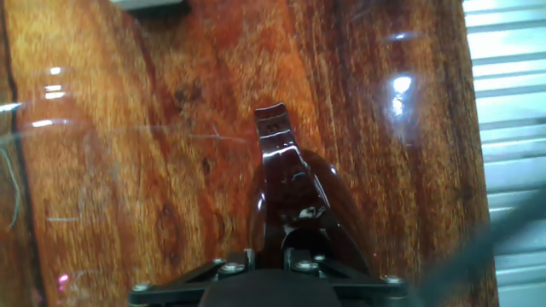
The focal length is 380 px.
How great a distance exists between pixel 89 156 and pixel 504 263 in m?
0.523

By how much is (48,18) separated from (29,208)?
0.224 metres

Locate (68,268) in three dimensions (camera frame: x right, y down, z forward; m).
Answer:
(-0.245, 0.140, 0.460)

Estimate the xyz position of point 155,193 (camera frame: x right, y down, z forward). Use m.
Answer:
(-0.143, 0.052, 0.462)

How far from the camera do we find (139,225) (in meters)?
0.462

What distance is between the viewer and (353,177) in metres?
0.470

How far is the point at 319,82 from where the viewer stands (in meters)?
0.465

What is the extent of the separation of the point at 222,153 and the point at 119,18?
0.199 m

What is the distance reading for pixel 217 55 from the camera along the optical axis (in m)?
0.460

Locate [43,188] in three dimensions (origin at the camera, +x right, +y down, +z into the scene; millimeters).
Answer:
(-274, 46, 456)

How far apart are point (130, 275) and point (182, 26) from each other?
30.2 cm

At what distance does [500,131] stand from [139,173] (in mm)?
442

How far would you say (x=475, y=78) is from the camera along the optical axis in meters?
0.473

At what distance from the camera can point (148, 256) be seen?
1.518 feet

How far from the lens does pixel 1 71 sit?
45.1 cm

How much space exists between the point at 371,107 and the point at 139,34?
0.950 ft

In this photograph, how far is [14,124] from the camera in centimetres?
45.3

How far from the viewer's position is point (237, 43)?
0.460m
